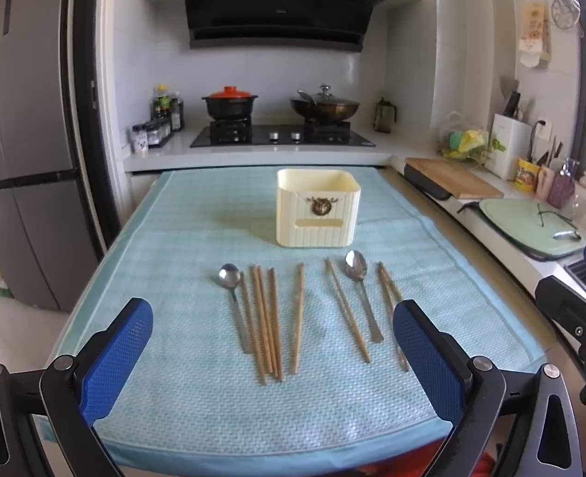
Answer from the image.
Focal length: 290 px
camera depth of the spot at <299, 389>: 31.8 centimeters
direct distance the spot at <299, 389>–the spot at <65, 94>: 109.0 centimeters
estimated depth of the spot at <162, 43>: 111.7 centimeters
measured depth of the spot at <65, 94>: 66.3 centimeters
